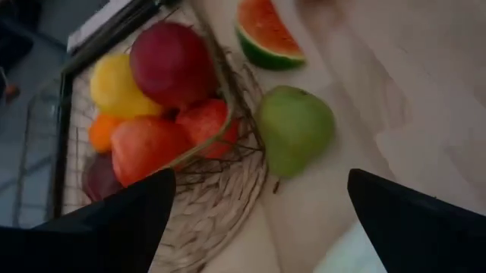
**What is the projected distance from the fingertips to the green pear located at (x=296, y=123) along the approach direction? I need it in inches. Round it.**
Something like 5in.

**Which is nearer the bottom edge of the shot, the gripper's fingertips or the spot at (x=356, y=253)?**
The spot at (x=356, y=253) is nearer the bottom of the shot than the gripper's fingertips.

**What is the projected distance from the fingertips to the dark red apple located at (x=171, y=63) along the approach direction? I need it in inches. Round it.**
Something like 5in.

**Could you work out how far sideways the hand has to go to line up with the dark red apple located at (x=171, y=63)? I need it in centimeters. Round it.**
7cm to the left.

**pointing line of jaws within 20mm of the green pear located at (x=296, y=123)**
No

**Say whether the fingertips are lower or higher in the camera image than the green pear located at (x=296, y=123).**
In the camera image, the fingertips appear lower than the green pear located at (x=296, y=123).

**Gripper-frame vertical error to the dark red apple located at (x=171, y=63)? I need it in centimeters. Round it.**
Shift 4cm up.

